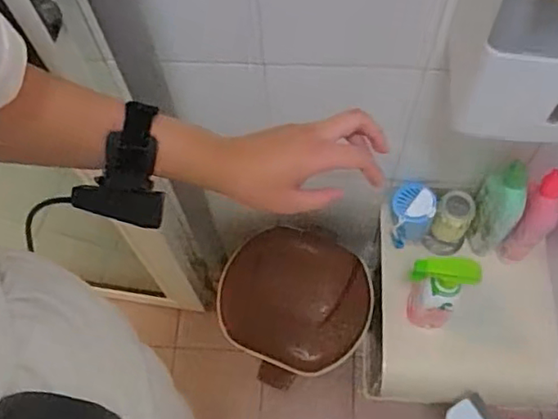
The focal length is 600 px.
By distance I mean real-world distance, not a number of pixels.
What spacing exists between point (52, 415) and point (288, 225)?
708 mm

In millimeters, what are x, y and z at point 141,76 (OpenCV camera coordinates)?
(-140, -135, 616)

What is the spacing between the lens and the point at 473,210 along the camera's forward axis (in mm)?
977

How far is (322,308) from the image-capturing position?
105.1 cm

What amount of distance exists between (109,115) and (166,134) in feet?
0.14

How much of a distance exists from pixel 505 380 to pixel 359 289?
279 millimetres

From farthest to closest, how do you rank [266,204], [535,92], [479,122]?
1. [479,122]
2. [535,92]
3. [266,204]

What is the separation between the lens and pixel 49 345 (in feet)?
1.39

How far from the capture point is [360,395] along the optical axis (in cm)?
126.9

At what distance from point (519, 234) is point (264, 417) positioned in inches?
25.73

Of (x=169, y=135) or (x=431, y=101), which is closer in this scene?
(x=169, y=135)

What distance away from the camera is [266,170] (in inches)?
18.78

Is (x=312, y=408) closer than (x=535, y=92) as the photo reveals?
No

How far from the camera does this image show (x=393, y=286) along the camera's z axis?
1031mm

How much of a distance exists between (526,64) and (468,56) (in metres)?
0.05

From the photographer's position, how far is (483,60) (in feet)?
1.71

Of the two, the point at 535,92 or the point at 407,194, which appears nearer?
the point at 535,92

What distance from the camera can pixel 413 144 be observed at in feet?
3.12

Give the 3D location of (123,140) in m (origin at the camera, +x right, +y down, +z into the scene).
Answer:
(-0.115, -0.051, 0.447)

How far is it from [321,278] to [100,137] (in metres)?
0.68

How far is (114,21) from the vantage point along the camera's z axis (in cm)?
55.6

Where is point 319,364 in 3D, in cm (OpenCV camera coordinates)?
(7.1, 27.2, 104.1)

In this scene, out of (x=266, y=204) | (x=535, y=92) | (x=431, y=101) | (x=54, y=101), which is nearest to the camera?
(x=54, y=101)
